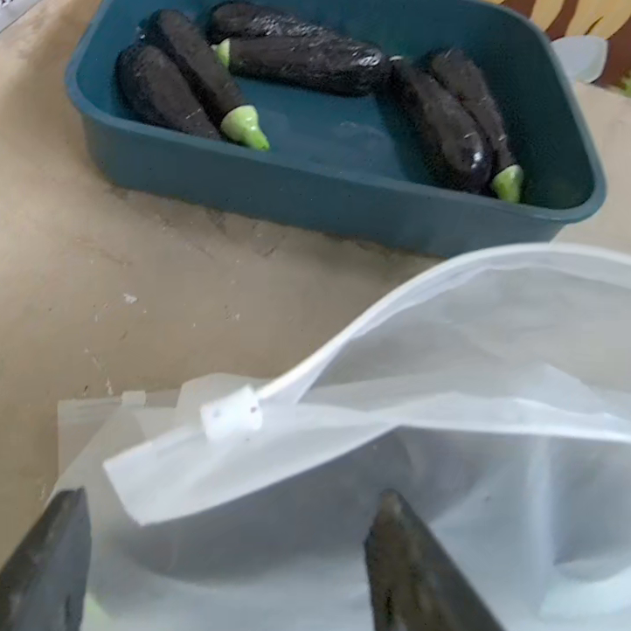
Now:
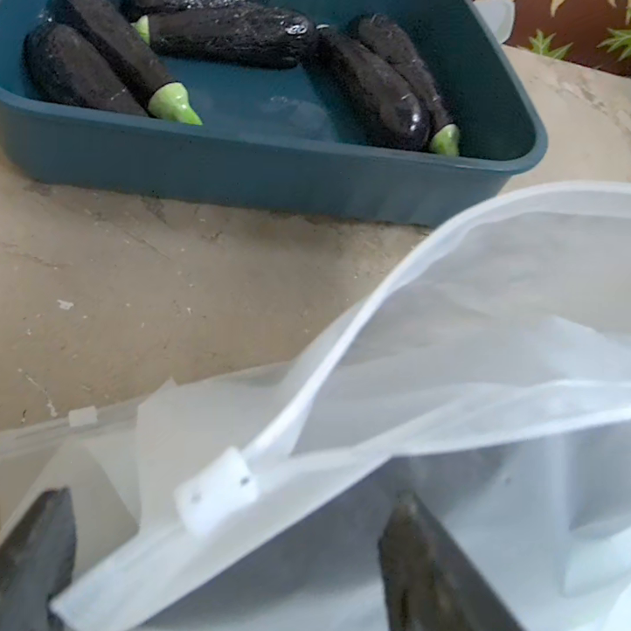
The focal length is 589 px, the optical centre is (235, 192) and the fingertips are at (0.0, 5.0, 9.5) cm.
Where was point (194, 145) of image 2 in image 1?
[254, 168]
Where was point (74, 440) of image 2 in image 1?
[124, 411]
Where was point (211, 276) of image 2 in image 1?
[262, 288]
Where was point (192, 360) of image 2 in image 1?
[234, 362]
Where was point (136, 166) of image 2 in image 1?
[202, 182]
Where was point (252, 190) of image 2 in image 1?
[306, 214]
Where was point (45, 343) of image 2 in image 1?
[109, 330]
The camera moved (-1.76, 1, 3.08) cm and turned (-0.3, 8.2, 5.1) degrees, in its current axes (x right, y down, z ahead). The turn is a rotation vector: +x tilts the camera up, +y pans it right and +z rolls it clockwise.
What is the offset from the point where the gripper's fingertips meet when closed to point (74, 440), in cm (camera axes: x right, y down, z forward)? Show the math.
In image 1: (124, 411)
Lens distortion: small, but non-square pixels can throw off triangulation
Depth by eye: about 25.9 cm
Right of the camera: about -7.1 cm
Down from the camera: about 10.2 cm
From the fingertips = (right, down, depth) - fingertips = (-7.1, 10.2, 25.9) - (0.0, 5.0, 9.5) = (-7.1, 5.2, 16.4) cm
Would the fingertips close on that exact spot? no
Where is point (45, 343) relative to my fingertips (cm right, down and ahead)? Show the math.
In image 1: (109, 330)
Lens distortion: small
Without the rotation = (109, 330) rotated by (0.3, -8.2, -5.1) degrees = (31, 347)
Parallax in x = 31 - 45 = -14 px
Pixels from centre = 31 - 235 = -204 px
Depth = (focal length * move right - pixels from centre * move ahead) / parallax = (589 * (-1.76) - (-204) * 3.08) / (-14) = (-1036.64 - (-628.32)) / (-14) = -408.32 / (-14) = 29.2 cm
Right of the camera: about -9.4 cm
Down from the camera: about 7.1 cm
From the fingertips = (right, down, depth) - fingertips = (-9.4, 7.1, 29.2) - (0.0, 5.0, 9.5) = (-9.4, 2.1, 19.7) cm
Would the fingertips close on that exact spot? no
